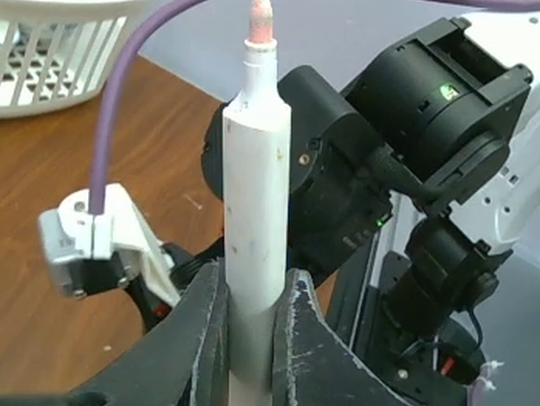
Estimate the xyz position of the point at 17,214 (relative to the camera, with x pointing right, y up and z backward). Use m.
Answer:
(-0.221, -0.010, -0.537)

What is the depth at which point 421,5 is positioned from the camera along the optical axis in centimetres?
75.6

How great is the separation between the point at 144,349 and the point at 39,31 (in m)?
0.51

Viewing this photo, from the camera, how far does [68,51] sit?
1.954ft

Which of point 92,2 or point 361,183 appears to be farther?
point 92,2

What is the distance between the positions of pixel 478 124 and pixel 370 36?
0.53 metres

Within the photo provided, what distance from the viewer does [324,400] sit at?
74mm

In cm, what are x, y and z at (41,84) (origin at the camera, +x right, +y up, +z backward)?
(-22.4, 11.6, -59.3)

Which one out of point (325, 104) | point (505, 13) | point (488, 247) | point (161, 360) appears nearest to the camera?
point (161, 360)

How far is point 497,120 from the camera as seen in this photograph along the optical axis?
0.31 metres

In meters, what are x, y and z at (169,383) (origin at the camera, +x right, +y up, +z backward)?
(-0.014, -0.024, -0.083)

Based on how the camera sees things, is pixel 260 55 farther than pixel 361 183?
No

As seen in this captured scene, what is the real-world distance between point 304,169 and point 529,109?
0.530 ft

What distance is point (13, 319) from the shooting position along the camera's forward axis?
46.0 centimetres

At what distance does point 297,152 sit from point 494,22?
0.16 meters

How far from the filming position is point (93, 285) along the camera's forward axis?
0.28m

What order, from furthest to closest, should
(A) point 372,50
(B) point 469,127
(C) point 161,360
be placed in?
(A) point 372,50 → (B) point 469,127 → (C) point 161,360

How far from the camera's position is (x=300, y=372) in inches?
3.25

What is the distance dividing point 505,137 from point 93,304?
34.5 centimetres

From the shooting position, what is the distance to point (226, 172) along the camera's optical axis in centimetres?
11.1

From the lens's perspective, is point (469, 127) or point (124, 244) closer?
point (124, 244)

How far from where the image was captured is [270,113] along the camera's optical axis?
4.10 inches

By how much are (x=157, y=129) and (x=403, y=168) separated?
1.566 ft
